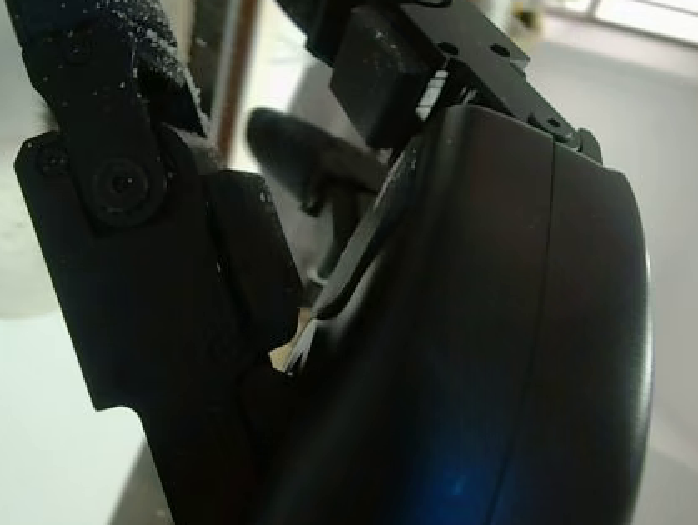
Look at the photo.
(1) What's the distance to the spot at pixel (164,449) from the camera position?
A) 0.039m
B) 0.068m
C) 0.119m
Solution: B
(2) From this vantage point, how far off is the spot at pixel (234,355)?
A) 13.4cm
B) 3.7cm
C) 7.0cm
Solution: C
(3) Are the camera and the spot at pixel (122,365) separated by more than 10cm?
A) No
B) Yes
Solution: A
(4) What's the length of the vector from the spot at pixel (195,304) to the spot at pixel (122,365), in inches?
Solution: 0.5in
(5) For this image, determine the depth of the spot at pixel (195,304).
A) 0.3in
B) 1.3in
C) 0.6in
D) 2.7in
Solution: D
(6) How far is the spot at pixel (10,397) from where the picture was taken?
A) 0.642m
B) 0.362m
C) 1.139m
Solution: B
